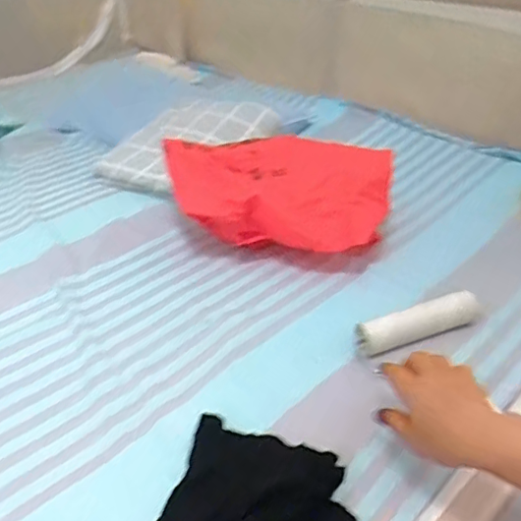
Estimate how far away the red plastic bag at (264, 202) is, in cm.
87.2
